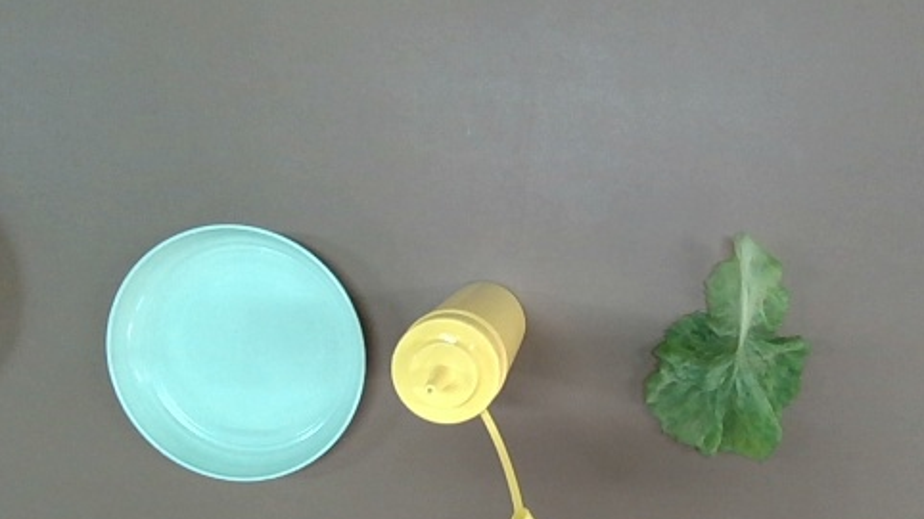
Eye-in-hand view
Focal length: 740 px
Quick check: the green lettuce leaf wider than 70 mm? Yes or no? Answer: yes
Determine the distance from the yellow squeeze bottle at (455, 359) to the green lettuce leaf at (717, 389). Use mm. A rough figure will do. Answer: 239 mm
Ignore everything else; how wide is the mint green plate (mm)? A rough figure will do. Answer: 194 mm
Which one is closer to the lens, the mint green plate or the yellow squeeze bottle, in this image? Answer: the yellow squeeze bottle
